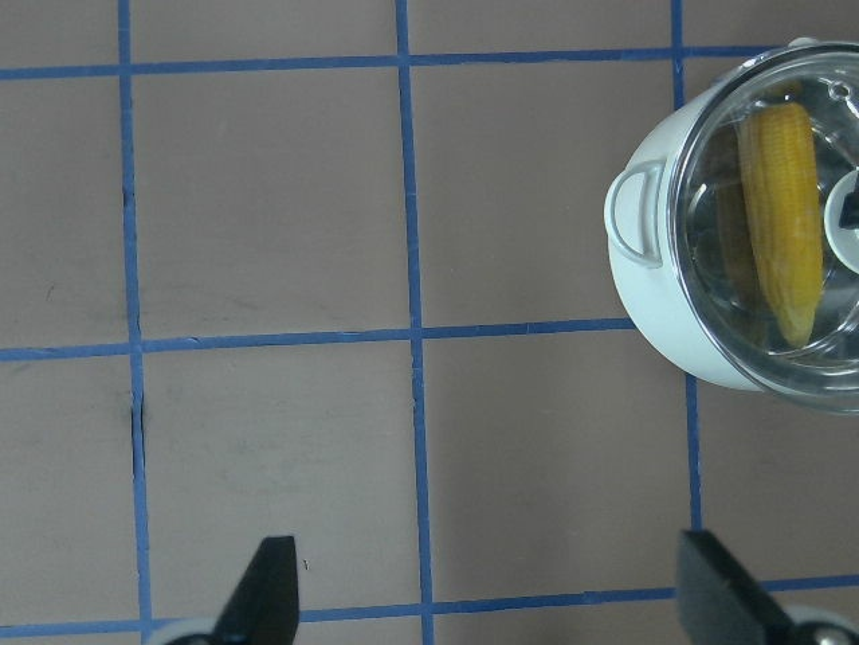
What is the current distance between the fingertips and the lid located at [765, 195] in cm? Tell me briefly.
Answer:
It measures 41.6 centimeters.
